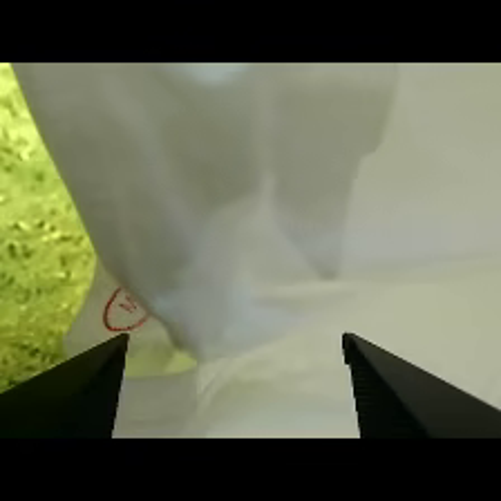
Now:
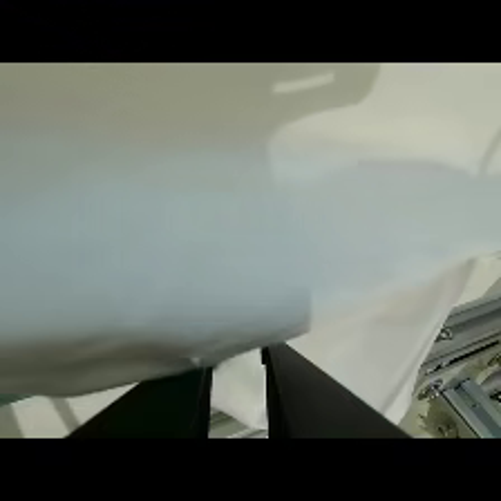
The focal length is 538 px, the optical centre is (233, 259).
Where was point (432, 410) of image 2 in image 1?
out of view
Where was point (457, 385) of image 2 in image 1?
out of view
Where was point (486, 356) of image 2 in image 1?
out of view
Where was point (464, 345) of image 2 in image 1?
out of view
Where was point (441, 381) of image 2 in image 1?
out of view
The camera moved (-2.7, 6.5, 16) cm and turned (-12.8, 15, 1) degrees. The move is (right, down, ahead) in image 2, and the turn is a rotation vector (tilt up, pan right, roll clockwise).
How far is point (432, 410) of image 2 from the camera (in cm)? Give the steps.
Match in image 1: out of view, so can't triangulate
Depth by eye ≈ 34.7 cm
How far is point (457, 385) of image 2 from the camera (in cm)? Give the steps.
Match in image 1: out of view, so can't triangulate
Depth by eye ≈ 35.5 cm
